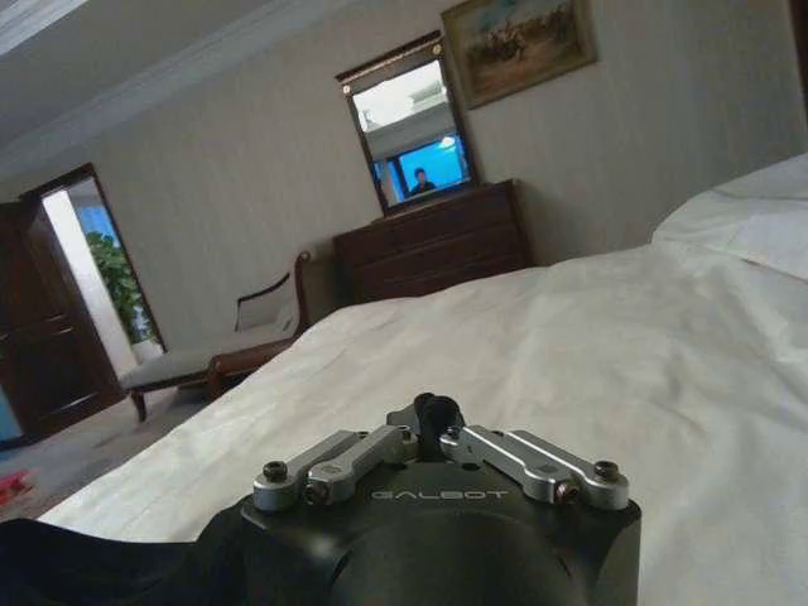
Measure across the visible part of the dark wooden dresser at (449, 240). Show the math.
True span ≈ 111.1 cm
Edges: (344, 269), (520, 222)
Span in pixels = √((520 − 344)² + (269 − 222)²) = 182 px
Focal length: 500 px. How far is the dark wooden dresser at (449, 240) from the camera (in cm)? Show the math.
Depth = focal length × true span ÷ span in pixels = 500 × 111.1 ÷ 182 = 305.2 cm
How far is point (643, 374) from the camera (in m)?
0.52
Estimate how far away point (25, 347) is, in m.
4.11
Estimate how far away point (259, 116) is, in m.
3.58
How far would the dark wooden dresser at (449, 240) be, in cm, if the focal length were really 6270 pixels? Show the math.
Depth = focal length × true span ÷ span in pixels = 6270 × 111.1 ÷ 182 = 3827.5 cm
